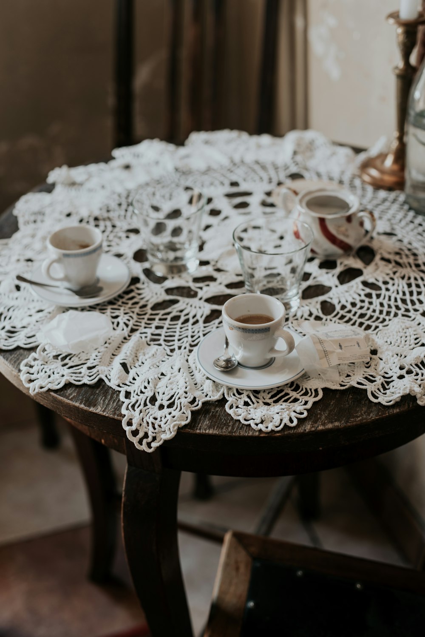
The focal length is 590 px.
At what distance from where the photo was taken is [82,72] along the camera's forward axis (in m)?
1.86

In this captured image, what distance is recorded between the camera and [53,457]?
5.71 ft

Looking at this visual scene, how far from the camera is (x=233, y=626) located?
800mm

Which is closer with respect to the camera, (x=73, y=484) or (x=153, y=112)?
(x=73, y=484)

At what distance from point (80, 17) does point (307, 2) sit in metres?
0.67

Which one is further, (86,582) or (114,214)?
(86,582)

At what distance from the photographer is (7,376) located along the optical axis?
758mm

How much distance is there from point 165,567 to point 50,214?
63 centimetres

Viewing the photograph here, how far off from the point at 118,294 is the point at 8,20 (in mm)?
1215

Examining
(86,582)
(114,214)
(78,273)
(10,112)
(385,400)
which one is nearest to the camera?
(385,400)

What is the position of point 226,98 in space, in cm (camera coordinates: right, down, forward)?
(5, -79, 213)

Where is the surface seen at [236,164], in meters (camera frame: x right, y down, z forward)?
(0.05, -0.32, 1.24)

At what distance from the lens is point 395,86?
1.36 metres

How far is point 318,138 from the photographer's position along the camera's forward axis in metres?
1.29

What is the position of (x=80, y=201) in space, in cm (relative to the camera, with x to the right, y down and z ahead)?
(-25, -22, 112)

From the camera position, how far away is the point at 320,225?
0.90m

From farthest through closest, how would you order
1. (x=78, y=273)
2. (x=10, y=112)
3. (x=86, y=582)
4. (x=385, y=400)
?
(x=10, y=112), (x=86, y=582), (x=78, y=273), (x=385, y=400)

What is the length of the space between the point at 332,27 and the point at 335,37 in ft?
0.10

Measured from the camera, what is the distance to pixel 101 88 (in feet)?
6.28

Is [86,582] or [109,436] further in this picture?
[86,582]

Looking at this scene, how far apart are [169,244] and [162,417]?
14.9 inches

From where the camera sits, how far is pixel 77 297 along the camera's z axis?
0.85 m

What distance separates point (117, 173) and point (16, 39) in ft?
2.62
